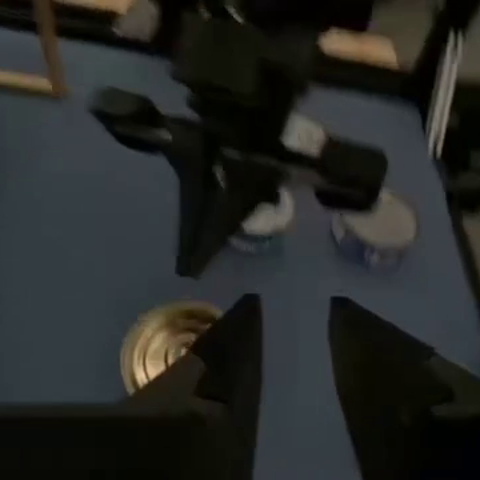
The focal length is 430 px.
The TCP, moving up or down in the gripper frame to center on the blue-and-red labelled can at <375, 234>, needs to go 8 cm down.
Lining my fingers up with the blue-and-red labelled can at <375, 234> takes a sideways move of 10 cm right.
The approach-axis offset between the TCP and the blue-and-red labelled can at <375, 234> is 30 cm.
